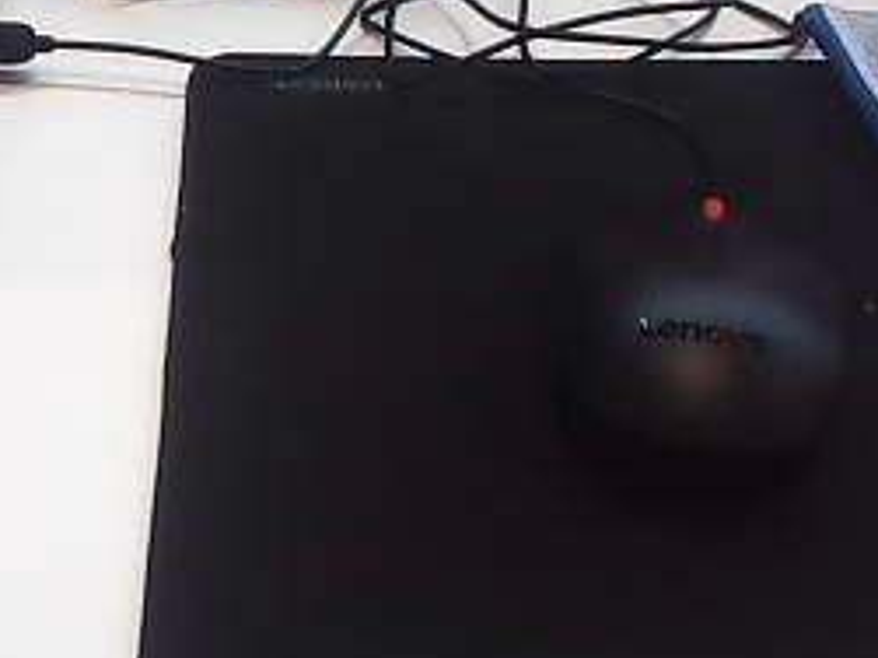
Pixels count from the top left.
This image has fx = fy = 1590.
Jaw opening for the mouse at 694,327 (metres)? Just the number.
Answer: 0.061
